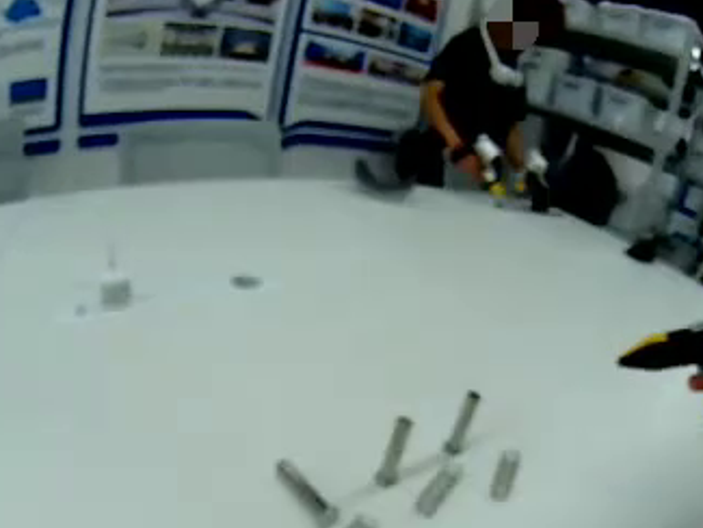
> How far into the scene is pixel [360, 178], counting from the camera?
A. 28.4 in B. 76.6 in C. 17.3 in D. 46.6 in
D.
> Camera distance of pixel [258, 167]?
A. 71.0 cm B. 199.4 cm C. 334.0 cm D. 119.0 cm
D.
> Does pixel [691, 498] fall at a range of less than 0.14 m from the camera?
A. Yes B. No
B.
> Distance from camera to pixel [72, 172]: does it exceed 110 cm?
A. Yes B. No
A.
